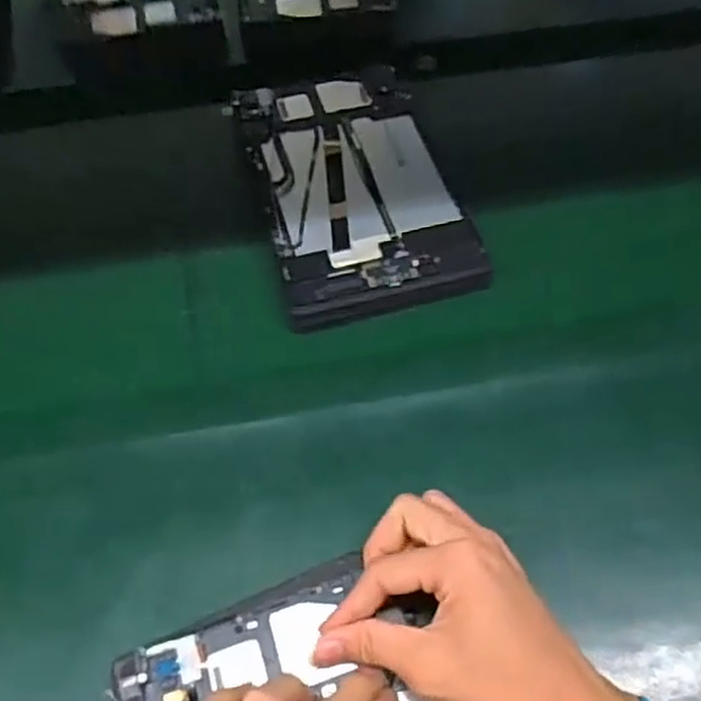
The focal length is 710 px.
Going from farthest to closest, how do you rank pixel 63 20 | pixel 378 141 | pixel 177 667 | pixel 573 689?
1. pixel 63 20
2. pixel 378 141
3. pixel 177 667
4. pixel 573 689

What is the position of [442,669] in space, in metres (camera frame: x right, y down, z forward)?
(0.044, 0.153, 0.339)

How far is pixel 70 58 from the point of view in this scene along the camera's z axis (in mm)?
687

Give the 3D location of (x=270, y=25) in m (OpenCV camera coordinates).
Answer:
(-0.079, -0.321, 0.701)

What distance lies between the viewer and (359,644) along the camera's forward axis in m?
0.363

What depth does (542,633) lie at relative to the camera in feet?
1.107

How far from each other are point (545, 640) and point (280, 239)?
0.329 meters

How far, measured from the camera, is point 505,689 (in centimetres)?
33.1

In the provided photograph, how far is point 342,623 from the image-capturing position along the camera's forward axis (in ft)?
1.208

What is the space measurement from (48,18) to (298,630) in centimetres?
64.0

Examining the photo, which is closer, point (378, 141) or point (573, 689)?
point (573, 689)

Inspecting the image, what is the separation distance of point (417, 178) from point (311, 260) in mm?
114

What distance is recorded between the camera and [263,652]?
1.260 ft

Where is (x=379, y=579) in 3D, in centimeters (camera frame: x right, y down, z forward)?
(1.5, 11.8, 36.5)

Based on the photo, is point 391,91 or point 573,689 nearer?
point 573,689

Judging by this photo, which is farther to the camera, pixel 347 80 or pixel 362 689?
pixel 347 80

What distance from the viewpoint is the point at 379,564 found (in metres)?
0.366

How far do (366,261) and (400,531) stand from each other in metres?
0.210

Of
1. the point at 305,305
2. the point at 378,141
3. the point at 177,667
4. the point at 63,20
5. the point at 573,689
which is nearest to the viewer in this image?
the point at 573,689

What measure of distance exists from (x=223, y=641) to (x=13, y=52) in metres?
0.588

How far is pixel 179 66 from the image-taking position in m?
0.693

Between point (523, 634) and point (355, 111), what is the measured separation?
1.456ft

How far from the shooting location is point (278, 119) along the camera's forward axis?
0.602 metres
